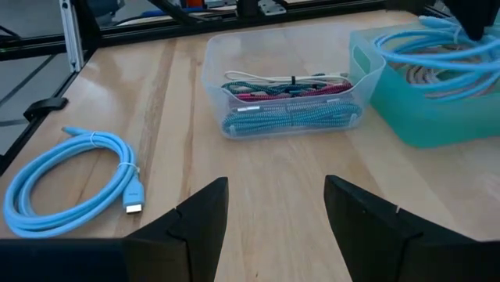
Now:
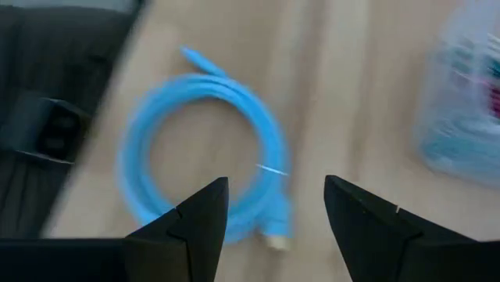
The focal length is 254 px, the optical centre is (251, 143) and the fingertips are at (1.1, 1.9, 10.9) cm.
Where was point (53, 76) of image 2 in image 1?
out of view
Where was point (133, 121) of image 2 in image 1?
[24, 169]
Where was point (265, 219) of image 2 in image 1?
[123, 195]
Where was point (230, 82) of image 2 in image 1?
[99, 132]
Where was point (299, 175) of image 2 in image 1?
[151, 169]
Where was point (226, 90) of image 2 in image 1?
[96, 137]
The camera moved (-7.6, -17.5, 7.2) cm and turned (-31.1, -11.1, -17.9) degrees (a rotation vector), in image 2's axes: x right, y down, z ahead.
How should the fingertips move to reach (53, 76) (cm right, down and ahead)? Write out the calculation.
Match in image 1: out of view, so can't triangulate
Depth ≈ 22.7 cm
Right of the camera ≈ -17.9 cm
Down from the camera ≈ -6.1 cm
Offset = (right, down, depth) − fingertips = (-17.9, -6.1, 22.7) − (1.1, 1.9, 10.9) = (-19.0, -8.0, 11.8) cm
Between the fingers? no
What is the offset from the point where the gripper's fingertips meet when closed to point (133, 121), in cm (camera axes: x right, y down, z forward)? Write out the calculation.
Match in image 1: (24, 169)
Lens distortion: small
Without the rotation = (24, 169) rotated by (31.1, 11.1, 17.9) degrees = (96, -37)
Shift in y = -37 − 121 = -158 px
Pixels from centre = -37 − 143 = -180 px
Depth = (focal length × move down − pixels from centre × move ahead) / shift = (254 × (-17.5) − (-180) × 7.2) / (-158) = (-4445 − (-1296)) / (-158) = -3149 / (-158) = 19.9 cm
Right of the camera = (x − centre x) × depth / focal length = (133 − 251) × 19.9 / 254 = -9.2 cm
Down from the camera = (y − centre y) × depth / focal length = (121 − 143) × 19.9 / 254 = -1.7 cm
Offset = (right, down, depth) − fingertips = (-9.2, -1.7, 19.9) − (1.1, 1.9, 10.9) = (-10.3, -3.6, 9.0) cm
Between the fingers? no
